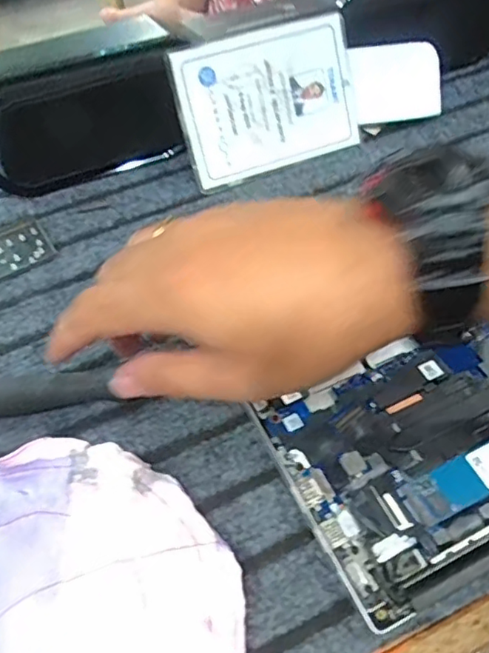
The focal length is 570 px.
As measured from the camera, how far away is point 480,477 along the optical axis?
0.916 ft

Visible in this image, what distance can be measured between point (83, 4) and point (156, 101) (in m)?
2.235

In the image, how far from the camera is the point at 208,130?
0.415 m

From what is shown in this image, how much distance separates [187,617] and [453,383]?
0.592 ft

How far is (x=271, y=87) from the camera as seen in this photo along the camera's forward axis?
0.420m

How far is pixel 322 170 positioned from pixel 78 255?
0.637ft

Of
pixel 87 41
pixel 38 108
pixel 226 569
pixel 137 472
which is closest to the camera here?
pixel 226 569

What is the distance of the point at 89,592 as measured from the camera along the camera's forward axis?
0.255 metres

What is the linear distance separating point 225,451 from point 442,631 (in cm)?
13.2

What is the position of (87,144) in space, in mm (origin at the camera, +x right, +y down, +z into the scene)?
(-115, -134, 421)

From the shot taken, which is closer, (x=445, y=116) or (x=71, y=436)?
(x=71, y=436)

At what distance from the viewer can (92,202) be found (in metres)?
0.421

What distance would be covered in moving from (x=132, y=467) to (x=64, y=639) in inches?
3.18

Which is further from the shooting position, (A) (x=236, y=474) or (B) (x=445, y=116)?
(B) (x=445, y=116)

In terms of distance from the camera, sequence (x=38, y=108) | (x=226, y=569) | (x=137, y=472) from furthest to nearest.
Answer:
1. (x=38, y=108)
2. (x=137, y=472)
3. (x=226, y=569)

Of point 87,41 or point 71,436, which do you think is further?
point 87,41

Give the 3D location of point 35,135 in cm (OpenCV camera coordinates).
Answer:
(-14.8, -13.5, 40.5)

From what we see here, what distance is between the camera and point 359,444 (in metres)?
0.291

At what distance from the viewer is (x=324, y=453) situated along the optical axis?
288 millimetres

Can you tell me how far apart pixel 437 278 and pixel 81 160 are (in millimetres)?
317

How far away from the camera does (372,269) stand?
0.199 metres

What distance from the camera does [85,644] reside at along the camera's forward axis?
0.243 m

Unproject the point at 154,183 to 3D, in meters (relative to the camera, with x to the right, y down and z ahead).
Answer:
(-0.068, -0.108, 0.433)
